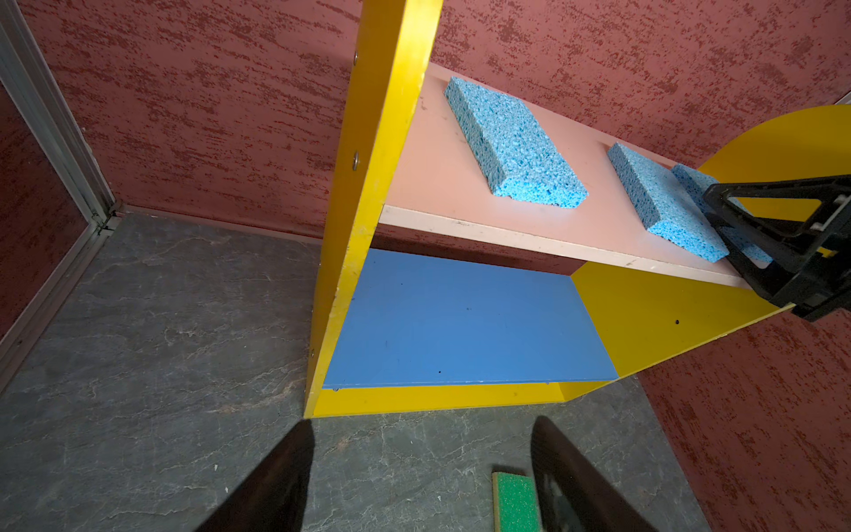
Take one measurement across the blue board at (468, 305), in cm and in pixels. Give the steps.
Actual size ≈ 20.0 cm
Edge pixels: (467, 262), (471, 384)
Size in pixels = √((471 - 467)² + (384 - 262)²) = 122 px
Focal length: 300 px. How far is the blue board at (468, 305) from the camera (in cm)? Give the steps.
Distance from the camera = focal length · actual size / size in pixels = 300 · 20.0 / 122 = 49.2 cm
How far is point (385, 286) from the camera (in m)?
0.450
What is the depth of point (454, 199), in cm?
17.4
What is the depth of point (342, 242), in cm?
19.2
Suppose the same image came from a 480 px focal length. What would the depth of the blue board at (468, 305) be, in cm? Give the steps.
Distance from the camera = focal length · actual size / size in pixels = 480 · 20.0 / 122 = 78.7 cm
